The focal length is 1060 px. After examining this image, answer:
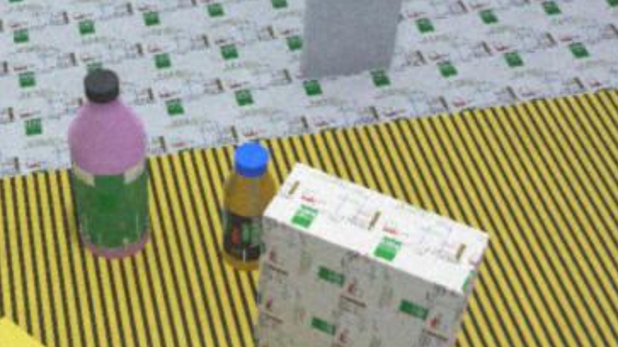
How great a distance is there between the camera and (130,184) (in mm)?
933

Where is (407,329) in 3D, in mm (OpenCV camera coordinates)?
(74, 119, 819)

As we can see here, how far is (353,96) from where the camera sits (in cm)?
235.4

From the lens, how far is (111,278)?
98.3cm

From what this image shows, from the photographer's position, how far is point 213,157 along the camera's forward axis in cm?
110.1

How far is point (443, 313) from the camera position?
2.587ft

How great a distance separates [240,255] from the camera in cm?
98.5

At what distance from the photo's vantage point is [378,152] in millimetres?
1123

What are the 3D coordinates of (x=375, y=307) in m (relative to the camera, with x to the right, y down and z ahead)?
(0.050, 0.102, 0.818)

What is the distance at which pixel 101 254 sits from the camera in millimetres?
995

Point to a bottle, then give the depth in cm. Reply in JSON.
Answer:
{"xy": [109, 170], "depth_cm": 90.9}
